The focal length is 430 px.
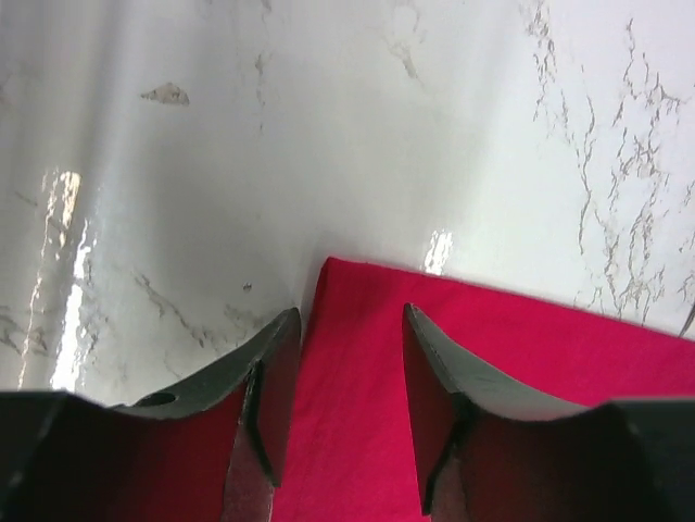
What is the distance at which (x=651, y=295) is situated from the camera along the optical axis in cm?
23.2

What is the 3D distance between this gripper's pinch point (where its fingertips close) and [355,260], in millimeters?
20

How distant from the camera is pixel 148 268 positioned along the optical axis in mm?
129

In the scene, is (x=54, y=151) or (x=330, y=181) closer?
(x=54, y=151)

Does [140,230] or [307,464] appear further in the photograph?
[307,464]

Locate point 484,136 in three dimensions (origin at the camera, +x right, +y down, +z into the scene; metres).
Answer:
(0.049, -0.047, 0.160)

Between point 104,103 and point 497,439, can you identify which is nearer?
point 497,439

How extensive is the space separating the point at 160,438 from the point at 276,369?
5.6 cm

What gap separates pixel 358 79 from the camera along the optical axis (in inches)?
5.32

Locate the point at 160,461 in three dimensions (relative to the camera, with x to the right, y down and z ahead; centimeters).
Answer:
(-2.3, 2.4, 5.0)

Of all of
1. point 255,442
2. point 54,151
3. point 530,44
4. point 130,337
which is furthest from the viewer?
point 530,44

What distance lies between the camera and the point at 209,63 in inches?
4.65

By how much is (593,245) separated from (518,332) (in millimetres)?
56

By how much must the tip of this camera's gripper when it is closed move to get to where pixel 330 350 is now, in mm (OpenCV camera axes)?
(-7, 15, 12)

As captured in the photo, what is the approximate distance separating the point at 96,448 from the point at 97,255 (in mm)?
100

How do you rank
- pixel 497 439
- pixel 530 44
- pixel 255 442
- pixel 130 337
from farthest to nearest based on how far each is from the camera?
1. pixel 530 44
2. pixel 130 337
3. pixel 255 442
4. pixel 497 439

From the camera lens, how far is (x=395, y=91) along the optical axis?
5.55 inches

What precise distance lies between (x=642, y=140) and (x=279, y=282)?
6.89 inches

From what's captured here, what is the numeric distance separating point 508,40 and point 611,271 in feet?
0.42

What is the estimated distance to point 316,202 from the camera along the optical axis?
0.14 metres

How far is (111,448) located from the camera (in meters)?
0.04

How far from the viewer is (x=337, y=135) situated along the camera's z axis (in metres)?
0.14

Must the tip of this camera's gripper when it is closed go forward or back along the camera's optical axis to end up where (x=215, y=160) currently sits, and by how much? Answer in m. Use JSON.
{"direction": "back", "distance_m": 0.023}

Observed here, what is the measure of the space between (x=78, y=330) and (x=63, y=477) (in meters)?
0.11

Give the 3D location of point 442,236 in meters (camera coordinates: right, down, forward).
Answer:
(0.035, -0.010, 0.166)

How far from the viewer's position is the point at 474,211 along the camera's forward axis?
168 mm

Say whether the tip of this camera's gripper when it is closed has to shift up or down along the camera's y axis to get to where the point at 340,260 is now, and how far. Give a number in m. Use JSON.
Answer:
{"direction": "up", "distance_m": 0.019}
